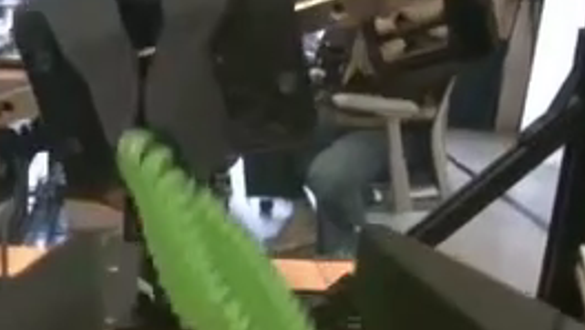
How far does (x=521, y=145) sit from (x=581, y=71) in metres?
0.078

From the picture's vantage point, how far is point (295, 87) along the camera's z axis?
7.81 inches

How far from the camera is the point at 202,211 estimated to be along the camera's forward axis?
0.129 meters

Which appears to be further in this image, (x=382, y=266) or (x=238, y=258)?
(x=238, y=258)

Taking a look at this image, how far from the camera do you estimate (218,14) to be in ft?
0.563

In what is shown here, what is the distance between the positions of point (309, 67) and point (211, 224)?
8.3 cm

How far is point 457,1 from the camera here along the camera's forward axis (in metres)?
0.212

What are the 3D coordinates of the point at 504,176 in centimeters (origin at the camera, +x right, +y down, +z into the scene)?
(17.9, 0.9, 65.9)

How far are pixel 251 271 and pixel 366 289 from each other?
0.026m

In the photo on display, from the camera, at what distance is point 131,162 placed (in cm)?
13.1

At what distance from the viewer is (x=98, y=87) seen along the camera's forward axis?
16.3cm

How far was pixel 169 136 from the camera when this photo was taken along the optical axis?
0.469ft

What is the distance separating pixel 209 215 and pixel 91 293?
1.73 inches

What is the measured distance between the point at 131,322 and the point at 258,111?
1.575 ft

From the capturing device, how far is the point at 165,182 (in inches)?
5.08

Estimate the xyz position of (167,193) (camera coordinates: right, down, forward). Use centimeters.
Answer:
(-2.3, 0.5, 12.9)

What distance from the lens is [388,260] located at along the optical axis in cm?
9.7

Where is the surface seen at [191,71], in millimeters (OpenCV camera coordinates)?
(-23, -21, 158)

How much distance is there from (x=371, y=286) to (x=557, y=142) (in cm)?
59.8
